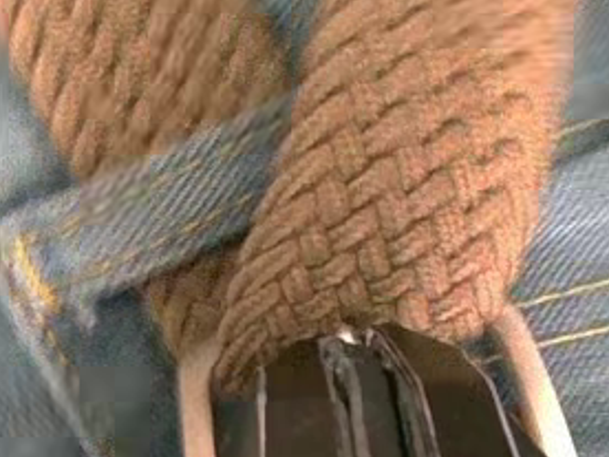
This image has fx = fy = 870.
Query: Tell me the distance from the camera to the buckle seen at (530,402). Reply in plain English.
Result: The buckle seen at (530,402) sits 8.9 cm from the camera.
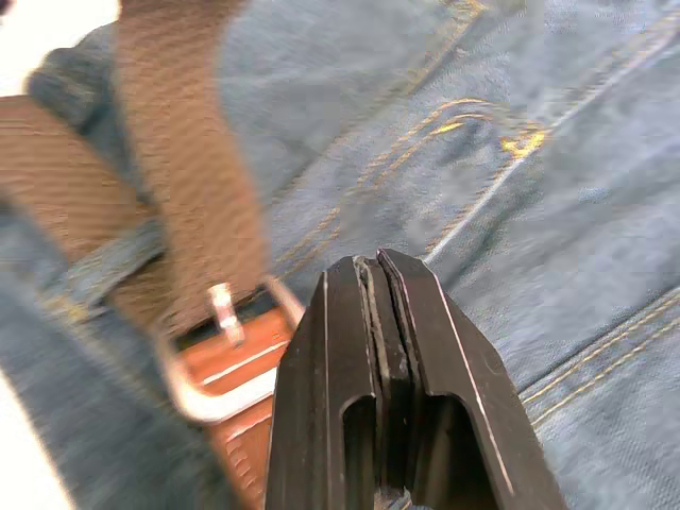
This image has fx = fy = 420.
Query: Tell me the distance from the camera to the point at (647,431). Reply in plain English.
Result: The point at (647,431) sits 12.9 cm from the camera.
